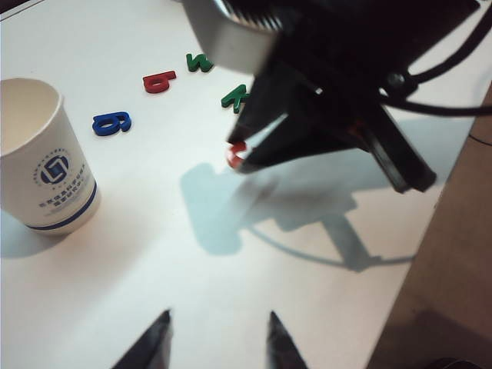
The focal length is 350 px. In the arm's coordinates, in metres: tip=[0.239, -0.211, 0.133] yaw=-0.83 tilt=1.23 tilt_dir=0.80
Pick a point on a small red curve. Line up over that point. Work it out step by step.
Small red curve: at (237, 154)
Going straight down, the gripper lands: below the image
Error right in the image ≈ -0.014 m
Error up in the image ≈ 0.143 m
Image right, in the arm's axes = (cos(yaw), sin(yaw)) = (cos(-0.83), sin(-0.83)) = (0.675, -0.738)
Image up, in the arm's axes = (-sin(yaw), cos(yaw)) = (0.738, 0.675)
Move = error right × image right + error up × image up = -0.014 × (0.675, -0.738) + 0.143 × (0.738, 0.675) = (0.096, 0.107) m
Goal = tip + move = (0.239, -0.211) + (0.096, 0.107) = (0.335, -0.104) m
Length of the move = √(0.096² + 0.107²) = 0.144 m
Lined up before the move (within 0.02 m)? 0.144 ≥ 0.02, so no
